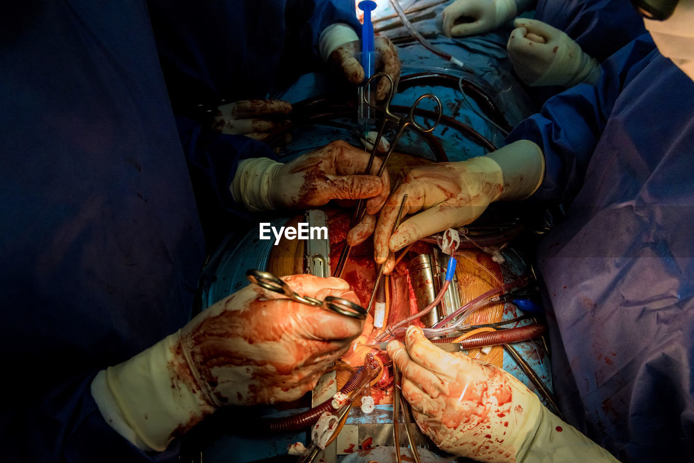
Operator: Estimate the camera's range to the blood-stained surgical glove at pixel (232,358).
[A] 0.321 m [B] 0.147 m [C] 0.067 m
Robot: A
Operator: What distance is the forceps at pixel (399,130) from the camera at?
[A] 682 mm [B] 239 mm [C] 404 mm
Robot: C
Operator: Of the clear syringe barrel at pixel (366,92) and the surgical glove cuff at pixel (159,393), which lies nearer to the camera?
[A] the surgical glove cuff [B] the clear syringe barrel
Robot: A
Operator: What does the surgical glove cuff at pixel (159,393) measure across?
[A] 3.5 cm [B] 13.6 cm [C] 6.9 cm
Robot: C
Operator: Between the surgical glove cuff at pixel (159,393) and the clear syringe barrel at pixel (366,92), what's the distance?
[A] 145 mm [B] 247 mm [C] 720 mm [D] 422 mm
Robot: D
